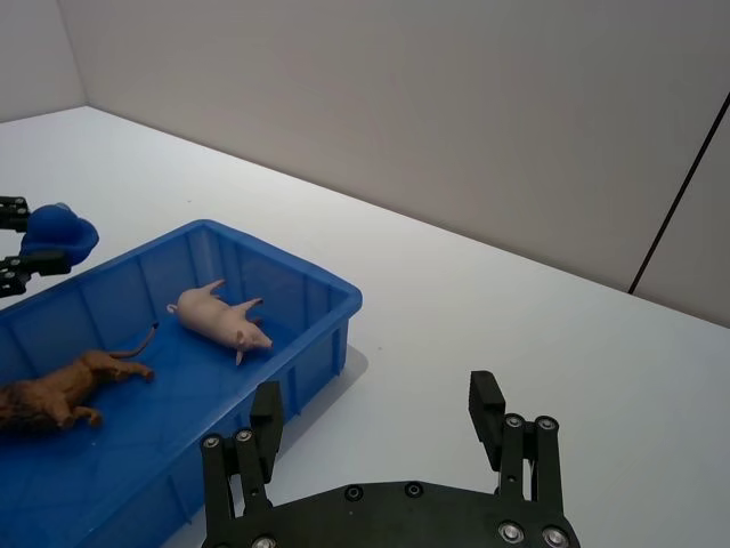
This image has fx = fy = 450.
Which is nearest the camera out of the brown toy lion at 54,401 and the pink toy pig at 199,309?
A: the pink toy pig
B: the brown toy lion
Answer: B: the brown toy lion
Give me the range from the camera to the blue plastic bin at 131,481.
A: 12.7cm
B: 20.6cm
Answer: B: 20.6cm
